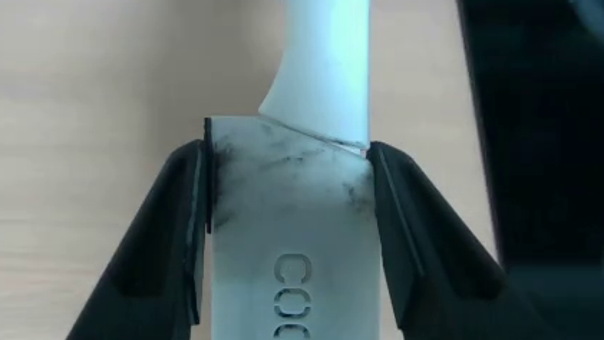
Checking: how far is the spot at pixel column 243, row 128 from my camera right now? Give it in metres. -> Roughly 0.139 metres.
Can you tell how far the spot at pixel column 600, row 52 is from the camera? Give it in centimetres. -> I'd estimate 34.3 centimetres.
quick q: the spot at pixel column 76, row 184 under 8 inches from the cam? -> No
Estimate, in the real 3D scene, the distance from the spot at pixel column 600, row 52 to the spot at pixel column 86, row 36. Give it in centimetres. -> I'd say 36.4 centimetres.
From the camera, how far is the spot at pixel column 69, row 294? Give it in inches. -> 10.2 inches or so.
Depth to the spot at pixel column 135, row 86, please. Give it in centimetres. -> Estimated at 31.7 centimetres.
